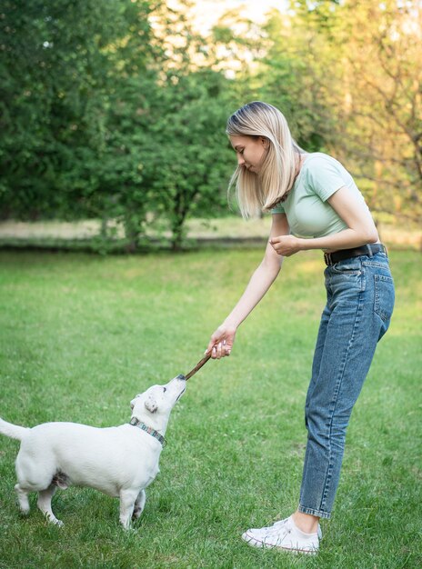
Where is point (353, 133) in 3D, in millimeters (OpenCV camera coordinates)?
(3143, -3344, 15414)

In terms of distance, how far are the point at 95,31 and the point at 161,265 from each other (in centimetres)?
565

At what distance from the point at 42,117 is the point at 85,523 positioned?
1456cm

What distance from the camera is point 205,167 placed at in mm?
18719

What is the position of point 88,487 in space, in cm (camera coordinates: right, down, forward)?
(-70, 116, 399)

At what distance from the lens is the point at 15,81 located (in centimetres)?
1522

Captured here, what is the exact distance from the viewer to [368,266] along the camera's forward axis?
3.32 meters

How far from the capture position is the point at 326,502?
11.3 feet

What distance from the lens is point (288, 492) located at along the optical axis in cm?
451

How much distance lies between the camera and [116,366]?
7.79 m

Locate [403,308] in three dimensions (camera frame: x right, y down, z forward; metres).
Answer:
(3.58, 0.45, 13.01)

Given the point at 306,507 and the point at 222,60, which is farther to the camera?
the point at 222,60

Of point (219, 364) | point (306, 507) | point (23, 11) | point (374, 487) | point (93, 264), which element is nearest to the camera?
point (306, 507)

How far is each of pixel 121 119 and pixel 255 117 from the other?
16.1 metres

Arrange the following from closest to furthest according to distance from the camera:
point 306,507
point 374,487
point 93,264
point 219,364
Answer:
point 306,507
point 374,487
point 219,364
point 93,264

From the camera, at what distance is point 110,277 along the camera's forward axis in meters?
15.7

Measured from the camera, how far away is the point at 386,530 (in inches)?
157

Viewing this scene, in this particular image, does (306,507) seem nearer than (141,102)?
Yes

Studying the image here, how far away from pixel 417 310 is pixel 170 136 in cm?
881

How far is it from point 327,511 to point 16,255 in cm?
1692

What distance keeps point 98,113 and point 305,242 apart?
14.6 m

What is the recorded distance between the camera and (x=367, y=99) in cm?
1442

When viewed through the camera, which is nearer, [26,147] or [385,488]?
[385,488]
